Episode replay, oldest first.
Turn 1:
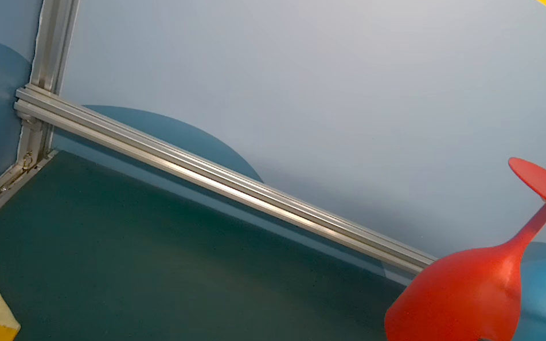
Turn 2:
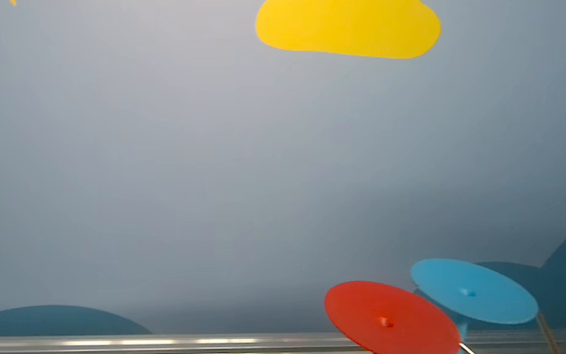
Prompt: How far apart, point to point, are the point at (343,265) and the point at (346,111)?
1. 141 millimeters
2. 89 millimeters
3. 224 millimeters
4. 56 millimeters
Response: 3

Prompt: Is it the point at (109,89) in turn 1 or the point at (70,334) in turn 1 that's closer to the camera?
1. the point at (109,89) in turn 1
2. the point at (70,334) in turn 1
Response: 2

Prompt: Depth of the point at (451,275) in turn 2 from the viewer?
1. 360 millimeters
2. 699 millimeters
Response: 1

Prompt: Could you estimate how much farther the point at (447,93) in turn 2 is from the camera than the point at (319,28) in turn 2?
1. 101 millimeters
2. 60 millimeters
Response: 1

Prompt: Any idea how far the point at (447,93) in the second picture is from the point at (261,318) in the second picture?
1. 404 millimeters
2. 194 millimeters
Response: 1

